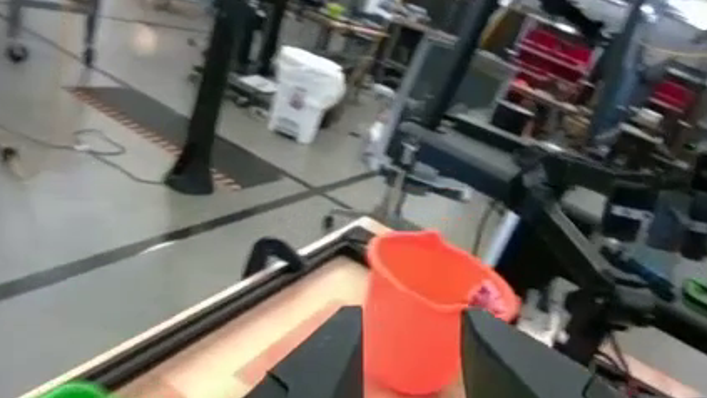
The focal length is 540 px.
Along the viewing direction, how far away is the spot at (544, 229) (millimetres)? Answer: 812 millimetres.
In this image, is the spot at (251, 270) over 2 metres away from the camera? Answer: Nope.
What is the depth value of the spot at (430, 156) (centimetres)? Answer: 117.0 centimetres.
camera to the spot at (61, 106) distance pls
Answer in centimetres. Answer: 335.4 centimetres.
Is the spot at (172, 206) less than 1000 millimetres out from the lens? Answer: Nope.
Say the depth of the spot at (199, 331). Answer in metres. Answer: 0.543 metres.
